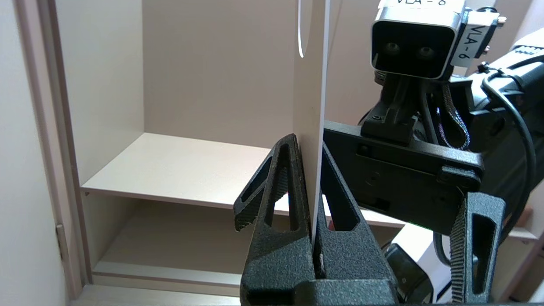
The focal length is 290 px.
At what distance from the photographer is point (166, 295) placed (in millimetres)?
1020

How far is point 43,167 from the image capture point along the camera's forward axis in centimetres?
72.1

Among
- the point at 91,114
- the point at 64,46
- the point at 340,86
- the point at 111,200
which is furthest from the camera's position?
the point at 340,86

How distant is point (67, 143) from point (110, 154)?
0.229 m

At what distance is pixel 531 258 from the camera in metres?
1.094

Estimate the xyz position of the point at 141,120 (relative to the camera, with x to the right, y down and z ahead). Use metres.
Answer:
(-0.555, -0.137, 1.226)

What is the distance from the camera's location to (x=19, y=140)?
619 millimetres

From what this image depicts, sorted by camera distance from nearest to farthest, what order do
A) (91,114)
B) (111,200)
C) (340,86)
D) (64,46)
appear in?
(64,46) → (91,114) → (111,200) → (340,86)

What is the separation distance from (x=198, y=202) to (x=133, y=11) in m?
0.726

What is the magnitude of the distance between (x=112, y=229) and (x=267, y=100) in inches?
31.50

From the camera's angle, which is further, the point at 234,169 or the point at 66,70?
the point at 234,169

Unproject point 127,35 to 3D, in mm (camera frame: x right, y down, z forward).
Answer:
(-504, -410, 1002)

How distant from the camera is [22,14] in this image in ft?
1.980

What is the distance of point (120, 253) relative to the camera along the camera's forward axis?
1047 millimetres

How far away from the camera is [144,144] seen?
1.163m

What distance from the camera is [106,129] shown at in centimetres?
94.5

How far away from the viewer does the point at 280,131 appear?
1332mm

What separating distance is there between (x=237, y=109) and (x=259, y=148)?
213 millimetres

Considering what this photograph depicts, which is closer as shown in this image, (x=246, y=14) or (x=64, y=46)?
(x=64, y=46)

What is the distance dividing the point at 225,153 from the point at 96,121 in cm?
50.1

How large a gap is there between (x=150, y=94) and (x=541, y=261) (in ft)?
5.645

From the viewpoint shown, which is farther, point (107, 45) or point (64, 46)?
point (107, 45)

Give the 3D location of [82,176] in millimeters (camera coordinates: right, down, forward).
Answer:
(-559, 68, 841)
